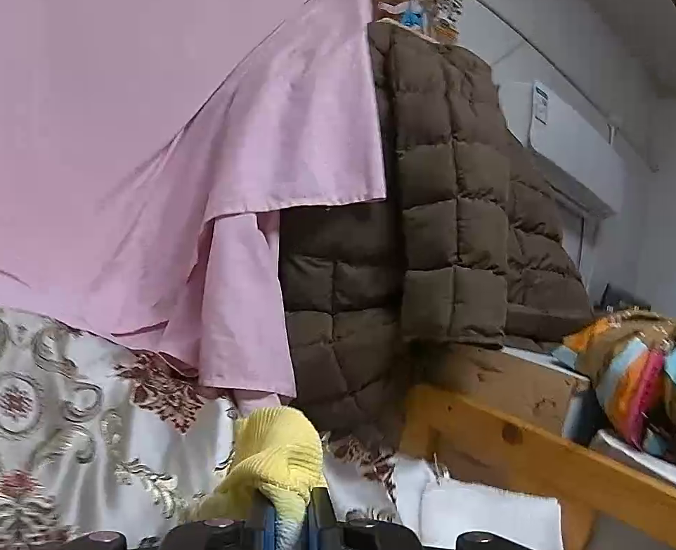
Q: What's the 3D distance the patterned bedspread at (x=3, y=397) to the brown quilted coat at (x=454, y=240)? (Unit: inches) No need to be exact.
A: roughly 22 inches
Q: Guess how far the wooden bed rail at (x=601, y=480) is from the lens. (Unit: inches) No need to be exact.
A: roughly 20 inches
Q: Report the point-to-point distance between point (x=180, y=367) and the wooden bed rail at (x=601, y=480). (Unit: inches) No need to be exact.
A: roughly 22 inches
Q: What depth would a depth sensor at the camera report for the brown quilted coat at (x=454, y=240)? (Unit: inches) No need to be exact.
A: roughly 26 inches
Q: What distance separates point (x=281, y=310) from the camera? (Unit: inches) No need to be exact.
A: roughly 28 inches
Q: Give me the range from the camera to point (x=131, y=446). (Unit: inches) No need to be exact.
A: roughly 19 inches
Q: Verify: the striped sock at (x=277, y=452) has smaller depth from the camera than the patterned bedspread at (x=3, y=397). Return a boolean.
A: true
